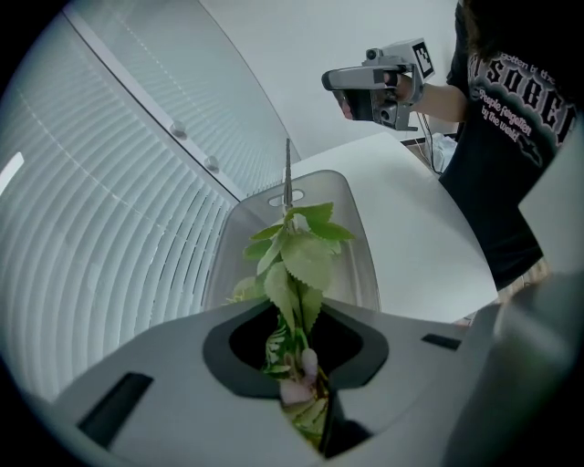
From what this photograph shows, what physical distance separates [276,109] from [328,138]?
0.574 meters

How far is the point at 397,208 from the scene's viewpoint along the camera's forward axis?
14.88 inches

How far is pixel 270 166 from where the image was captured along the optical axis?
659 mm

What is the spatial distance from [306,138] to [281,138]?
37.3 centimetres

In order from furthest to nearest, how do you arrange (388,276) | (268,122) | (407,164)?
(268,122)
(407,164)
(388,276)

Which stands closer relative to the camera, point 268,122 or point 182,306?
point 182,306

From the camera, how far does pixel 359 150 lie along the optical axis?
0.573 m

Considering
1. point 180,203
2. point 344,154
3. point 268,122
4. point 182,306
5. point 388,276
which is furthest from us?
point 268,122

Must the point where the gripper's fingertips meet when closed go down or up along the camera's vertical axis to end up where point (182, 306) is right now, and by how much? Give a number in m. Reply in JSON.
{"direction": "down", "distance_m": 0.073}

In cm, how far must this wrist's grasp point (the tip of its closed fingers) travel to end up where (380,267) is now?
32.2

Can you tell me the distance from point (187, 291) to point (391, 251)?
0.484m

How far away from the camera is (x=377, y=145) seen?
538mm

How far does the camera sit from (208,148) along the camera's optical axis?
1.001 feet

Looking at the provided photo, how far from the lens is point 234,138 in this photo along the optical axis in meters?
0.419

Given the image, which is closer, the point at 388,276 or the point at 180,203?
the point at 180,203

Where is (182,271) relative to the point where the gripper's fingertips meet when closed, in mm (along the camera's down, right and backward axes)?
(16, -199, -90)

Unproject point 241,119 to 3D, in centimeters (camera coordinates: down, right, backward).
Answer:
(-49.3, -22.2, -48.2)

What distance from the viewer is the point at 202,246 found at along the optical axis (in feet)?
0.822

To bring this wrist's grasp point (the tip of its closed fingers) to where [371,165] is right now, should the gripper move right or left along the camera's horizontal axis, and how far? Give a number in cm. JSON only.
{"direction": "right", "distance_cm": 32.7}

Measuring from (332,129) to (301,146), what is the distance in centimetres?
35.0

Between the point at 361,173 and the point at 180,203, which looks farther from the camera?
the point at 361,173

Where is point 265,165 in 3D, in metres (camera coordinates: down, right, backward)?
(-0.313, -0.128, -0.607)

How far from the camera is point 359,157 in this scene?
554 millimetres

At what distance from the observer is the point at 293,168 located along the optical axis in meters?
0.731

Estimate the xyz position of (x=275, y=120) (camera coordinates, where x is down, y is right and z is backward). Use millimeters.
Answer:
(-885, -136, -919)

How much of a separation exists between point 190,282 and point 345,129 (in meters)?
1.605

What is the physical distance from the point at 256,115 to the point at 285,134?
20.45 inches
